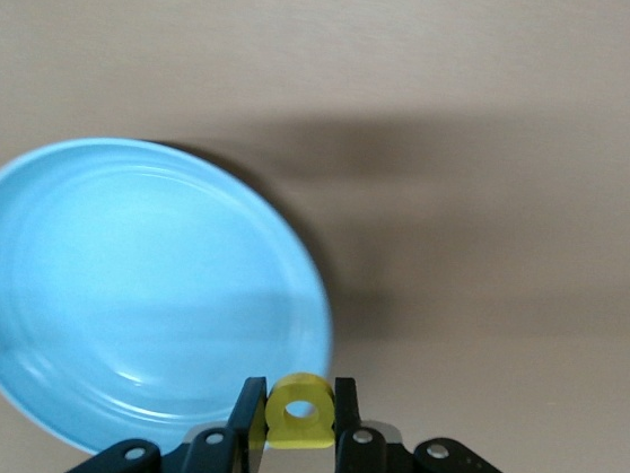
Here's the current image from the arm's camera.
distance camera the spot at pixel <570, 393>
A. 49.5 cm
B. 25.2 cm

B

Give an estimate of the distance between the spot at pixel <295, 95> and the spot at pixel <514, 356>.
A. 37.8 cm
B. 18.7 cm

B

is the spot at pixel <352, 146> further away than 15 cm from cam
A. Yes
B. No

A

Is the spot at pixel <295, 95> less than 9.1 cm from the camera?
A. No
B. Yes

A

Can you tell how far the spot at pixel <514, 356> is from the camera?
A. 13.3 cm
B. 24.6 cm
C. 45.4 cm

B

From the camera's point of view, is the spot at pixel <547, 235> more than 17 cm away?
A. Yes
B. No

A

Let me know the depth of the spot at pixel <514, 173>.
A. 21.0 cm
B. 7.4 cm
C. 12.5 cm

A

